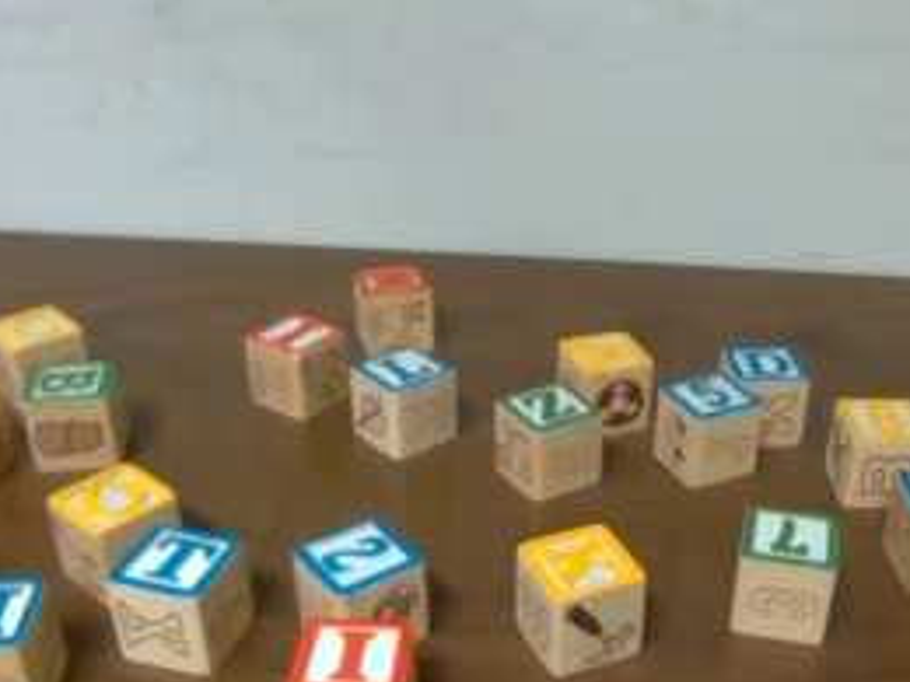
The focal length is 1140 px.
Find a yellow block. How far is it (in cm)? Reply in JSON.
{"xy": [582, 561], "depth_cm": 33.7}
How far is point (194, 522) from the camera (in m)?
0.395
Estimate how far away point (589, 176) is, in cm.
58.1
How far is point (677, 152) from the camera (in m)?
0.573
